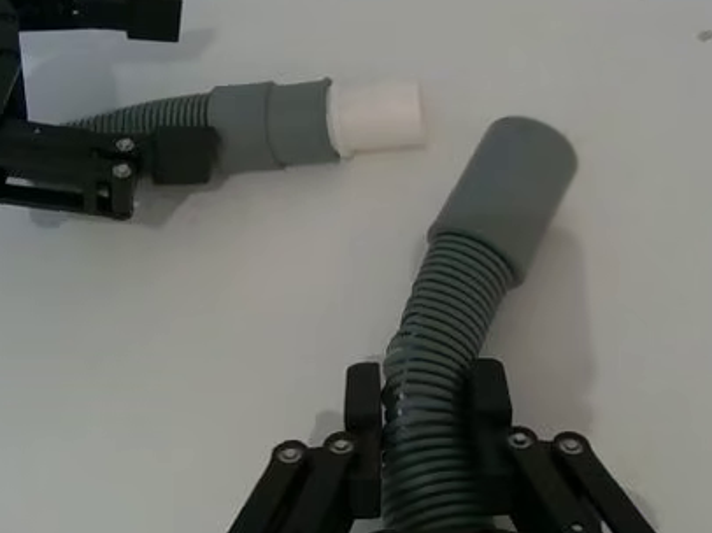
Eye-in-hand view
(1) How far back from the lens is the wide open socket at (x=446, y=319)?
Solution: 16.6 centimeters
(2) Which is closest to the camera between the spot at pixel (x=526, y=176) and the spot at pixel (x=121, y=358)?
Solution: the spot at pixel (x=526, y=176)
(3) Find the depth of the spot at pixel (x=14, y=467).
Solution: 18.9 centimeters
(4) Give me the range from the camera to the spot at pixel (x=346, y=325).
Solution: 18.5 centimeters
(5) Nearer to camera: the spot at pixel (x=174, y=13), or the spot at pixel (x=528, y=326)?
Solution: the spot at pixel (x=528, y=326)
